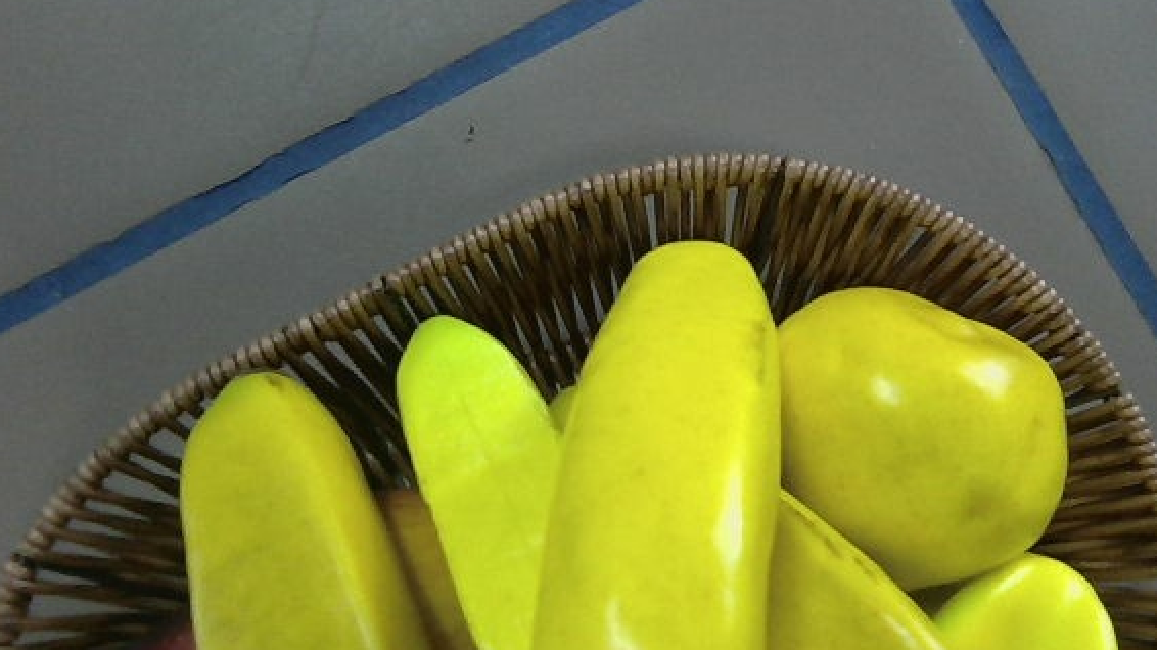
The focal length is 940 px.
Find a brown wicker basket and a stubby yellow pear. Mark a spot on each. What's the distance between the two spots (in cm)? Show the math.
Brown wicker basket: pixel (900, 234), depth ≈ 25.0 cm
Stubby yellow pear: pixel (918, 436), depth ≈ 20.4 cm
Difference in the image plane ≈ 4.8 cm
Depth difference = 25.0 - 20.4 = 4.6 cm
Distance = sqrt(difference in the image plane^2 + depth difference^2) = sqrt(4.8^2 + 4.6^2) = 6.6 cm
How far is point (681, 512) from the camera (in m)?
0.155
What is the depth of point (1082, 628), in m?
0.217
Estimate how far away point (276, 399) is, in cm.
20.6
